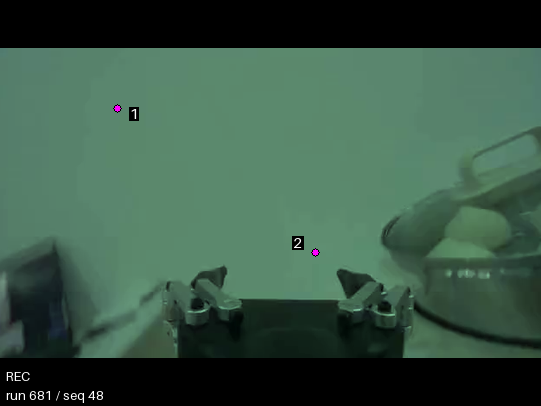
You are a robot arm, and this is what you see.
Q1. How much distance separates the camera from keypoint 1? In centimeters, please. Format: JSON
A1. {"result_cm": 59.9}

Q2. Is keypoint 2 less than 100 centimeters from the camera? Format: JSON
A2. {"result": true}

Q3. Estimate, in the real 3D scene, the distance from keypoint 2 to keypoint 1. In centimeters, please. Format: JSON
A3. {"result_cm": 50.9}

